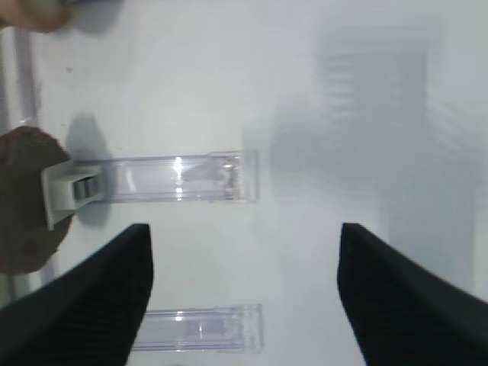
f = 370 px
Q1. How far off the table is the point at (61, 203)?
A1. 4.6 centimeters

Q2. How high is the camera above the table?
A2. 27.4 centimeters

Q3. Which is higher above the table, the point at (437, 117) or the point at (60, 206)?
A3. the point at (60, 206)

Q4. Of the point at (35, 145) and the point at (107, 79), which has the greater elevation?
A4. the point at (35, 145)

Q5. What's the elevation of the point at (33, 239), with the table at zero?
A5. 6.3 centimeters

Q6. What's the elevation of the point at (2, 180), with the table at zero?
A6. 8.2 centimeters

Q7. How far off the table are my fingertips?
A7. 15.9 centimeters

